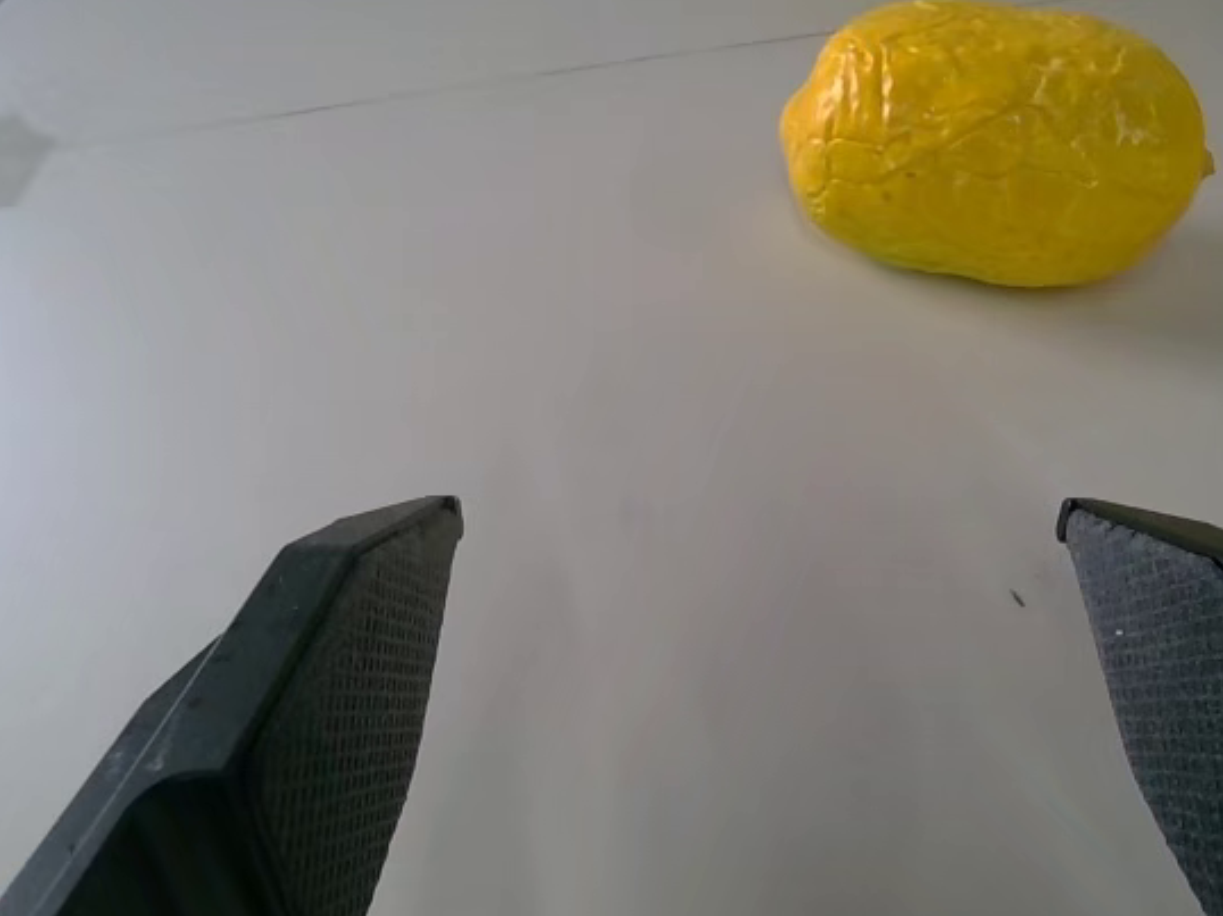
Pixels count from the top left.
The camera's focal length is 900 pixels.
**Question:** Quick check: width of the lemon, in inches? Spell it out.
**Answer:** Two inches

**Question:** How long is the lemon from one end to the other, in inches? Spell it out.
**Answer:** Three inches

